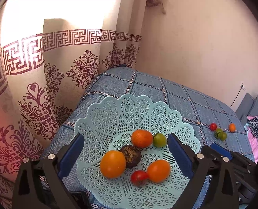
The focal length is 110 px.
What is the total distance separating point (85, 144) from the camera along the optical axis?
0.464 feet

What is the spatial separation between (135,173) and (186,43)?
1163 mm

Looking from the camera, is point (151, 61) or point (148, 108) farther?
point (151, 61)

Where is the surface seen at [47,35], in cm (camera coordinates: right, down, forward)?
(-19.8, -17.2, 15.7)

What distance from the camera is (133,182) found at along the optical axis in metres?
0.12

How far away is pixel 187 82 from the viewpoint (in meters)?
1.05

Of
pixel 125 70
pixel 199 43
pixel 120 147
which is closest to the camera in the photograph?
pixel 120 147

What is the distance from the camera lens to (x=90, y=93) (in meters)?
0.29

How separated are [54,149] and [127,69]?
45.4 cm

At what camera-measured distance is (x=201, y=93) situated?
49.6 centimetres

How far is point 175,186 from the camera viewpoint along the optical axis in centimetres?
11.3

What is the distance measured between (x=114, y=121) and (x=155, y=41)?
3.334ft

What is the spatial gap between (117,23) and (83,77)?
1.127 feet

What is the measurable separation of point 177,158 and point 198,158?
26 millimetres

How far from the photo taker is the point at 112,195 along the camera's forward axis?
94 millimetres

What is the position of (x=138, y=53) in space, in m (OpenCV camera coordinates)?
(0.101, -0.545, 1.021)

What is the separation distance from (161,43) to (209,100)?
0.76 m

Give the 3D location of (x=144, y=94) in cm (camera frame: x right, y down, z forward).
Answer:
(4.7, -3.2, 33.0)

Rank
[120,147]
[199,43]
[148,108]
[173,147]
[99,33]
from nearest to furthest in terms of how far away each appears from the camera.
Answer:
[173,147]
[120,147]
[148,108]
[99,33]
[199,43]

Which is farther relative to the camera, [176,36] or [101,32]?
[176,36]

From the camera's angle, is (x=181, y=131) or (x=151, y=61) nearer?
(x=181, y=131)

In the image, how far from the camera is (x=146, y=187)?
125 millimetres

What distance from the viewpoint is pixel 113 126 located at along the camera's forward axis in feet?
0.67
